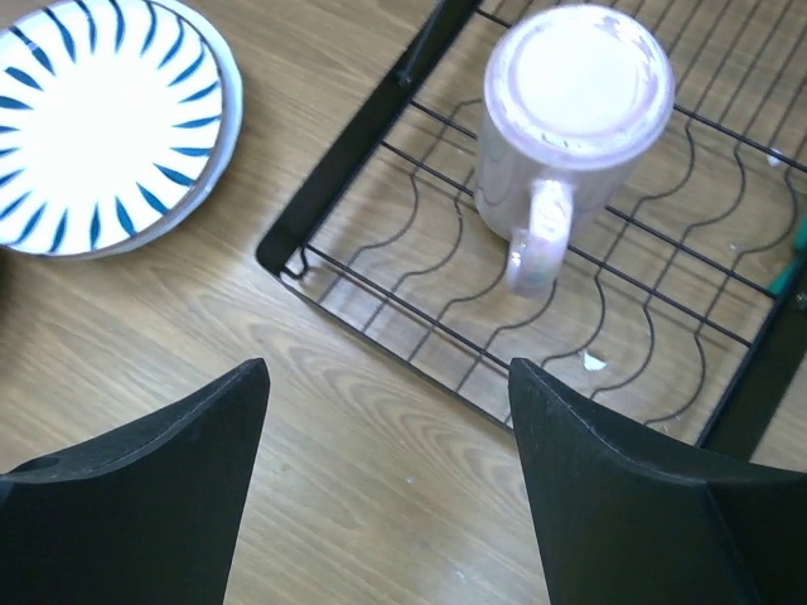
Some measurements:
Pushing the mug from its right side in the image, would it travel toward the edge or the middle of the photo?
The middle.
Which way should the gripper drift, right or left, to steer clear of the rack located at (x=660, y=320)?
Left.
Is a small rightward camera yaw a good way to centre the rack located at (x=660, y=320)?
Yes.
